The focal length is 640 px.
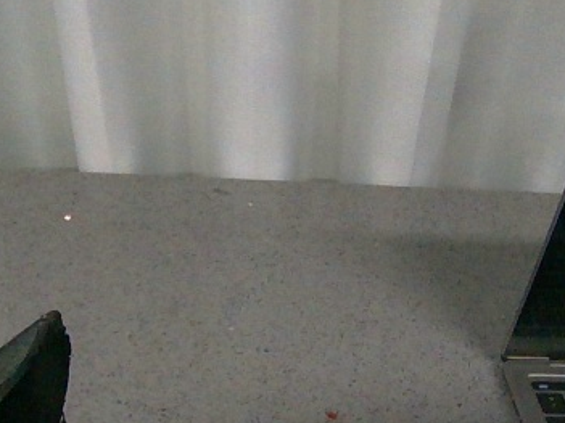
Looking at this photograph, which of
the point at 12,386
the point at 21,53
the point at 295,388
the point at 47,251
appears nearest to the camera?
the point at 12,386

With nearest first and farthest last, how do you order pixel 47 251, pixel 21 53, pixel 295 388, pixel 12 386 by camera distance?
pixel 12 386
pixel 295 388
pixel 47 251
pixel 21 53

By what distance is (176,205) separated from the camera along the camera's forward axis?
1.952 feet

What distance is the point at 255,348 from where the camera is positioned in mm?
442

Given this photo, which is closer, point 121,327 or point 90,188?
point 121,327

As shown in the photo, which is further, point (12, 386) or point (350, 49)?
point (350, 49)

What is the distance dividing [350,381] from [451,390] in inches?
2.59

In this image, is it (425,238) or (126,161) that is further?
(126,161)

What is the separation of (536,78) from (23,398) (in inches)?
23.87

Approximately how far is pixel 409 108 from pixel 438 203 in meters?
0.096

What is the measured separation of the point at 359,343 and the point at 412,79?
0.820 ft

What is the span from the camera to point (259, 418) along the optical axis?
39.2cm

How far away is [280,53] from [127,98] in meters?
0.150

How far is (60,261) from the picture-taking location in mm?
514

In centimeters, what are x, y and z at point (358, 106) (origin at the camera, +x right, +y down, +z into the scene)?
(7.1, -9.9, 60.8)

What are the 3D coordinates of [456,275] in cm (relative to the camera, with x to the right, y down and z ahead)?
(14.0, 5.2, 52.2)

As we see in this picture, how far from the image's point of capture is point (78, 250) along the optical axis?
1.733 ft

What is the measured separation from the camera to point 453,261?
53.8 centimetres

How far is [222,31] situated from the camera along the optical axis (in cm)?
55.7

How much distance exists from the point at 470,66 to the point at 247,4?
0.220 metres

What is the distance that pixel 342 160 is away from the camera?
0.645 m

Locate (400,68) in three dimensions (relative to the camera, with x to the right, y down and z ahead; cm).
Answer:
(10.4, -12.8, 57.1)

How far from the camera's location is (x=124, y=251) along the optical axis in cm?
52.9
